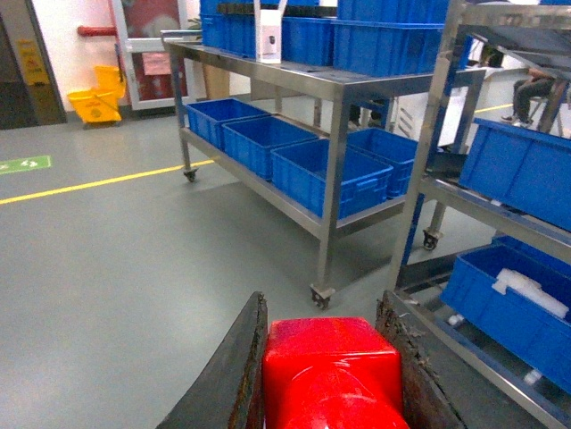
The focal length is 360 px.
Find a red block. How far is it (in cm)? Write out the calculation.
Pixel: (332, 371)
Endpoints: (263, 373), (400, 373)
Size in the image = 400 - 263 = 137 px
True size ≈ 3.0 cm
Depth = focal length * true size / size in the image = 360 * 3.0 / 137 = 7.9 cm
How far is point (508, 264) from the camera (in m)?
1.279
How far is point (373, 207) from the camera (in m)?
1.448
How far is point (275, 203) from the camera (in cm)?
153.8
